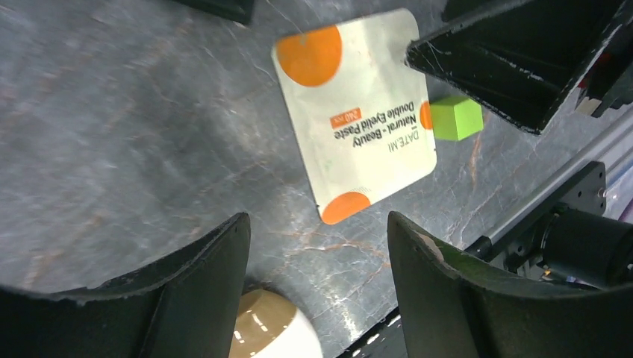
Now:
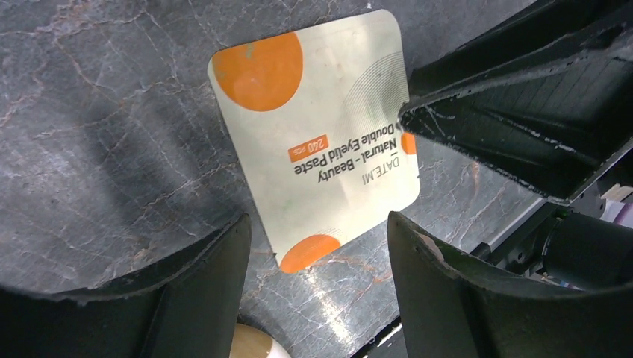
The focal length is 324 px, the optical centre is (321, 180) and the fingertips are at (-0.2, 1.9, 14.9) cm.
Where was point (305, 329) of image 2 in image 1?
[324, 304]
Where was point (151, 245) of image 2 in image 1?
[202, 223]
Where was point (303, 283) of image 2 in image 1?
[321, 264]
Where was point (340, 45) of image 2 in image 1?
[370, 37]
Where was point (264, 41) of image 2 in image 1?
[313, 31]
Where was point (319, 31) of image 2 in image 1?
[355, 26]
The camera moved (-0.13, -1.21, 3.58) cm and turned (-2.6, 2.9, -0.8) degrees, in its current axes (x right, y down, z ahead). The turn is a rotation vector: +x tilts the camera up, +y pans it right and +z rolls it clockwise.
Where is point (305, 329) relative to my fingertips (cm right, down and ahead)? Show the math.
Match in image 1: (324, 304)
Lens distortion: small
Without the rotation = (324, 304) rotated by (2.6, -2.9, 0.8) degrees = (306, 287)
Shift in y = 287 − 329 = -42 px
Pixels from centre = 287 − 180 = 107 px
Depth = (focal length × move down − pixels from centre × move ahead) / shift = (324 × (-1.21) − 107 × 3.58) / (-42) = (-392.04 − 383.06) / (-42) = -775.1 / (-42) = 18.5 cm
Right of the camera = (x − centre x) × depth / focal length = (305 − 321) × 18.5 / 324 = -0.9 cm
Down from the camera = (y − centre y) × depth / focal length = (329 − 180) × 18.5 / 324 = 8.5 cm
Offset = (right, down, depth) − fingertips = (-0.9, 8.5, 18.5) − (-0.2, 1.9, 14.9) = (-0.7, 6.6, 3.6) cm
Would closing now pinch that exact spot? no
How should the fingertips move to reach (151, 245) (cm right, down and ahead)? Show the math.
Match in image 1: (202, 223)
Lens distortion: small
Without the rotation = (202, 223) rotated by (2.6, -2.9, 0.8) degrees = (183, 207)
Shift in y = 207 − 245 = -38 px
Pixels from centre = 207 − 180 = 27 px
Depth = (focal length × move down − pixels from centre × move ahead) / shift = (324 × (-1.21) − 27 × 3.58) / (-38) = (-392.04 − 96.66) / (-38) = -488.7 / (-38) = 12.9 cm
Right of the camera = (x − centre x) × depth / focal length = (151 − 321) × 12.9 / 324 = -6.8 cm
Down from the camera = (y − centre y) × depth / focal length = (245 − 180) × 12.9 / 324 = 2.6 cm
Offset = (right, down, depth) − fingertips = (-6.8, 2.6, 12.9) − (-0.2, 1.9, 14.9) = (-6.6, 0.7, -2.0) cm
Would closing now pinch that exact spot? no
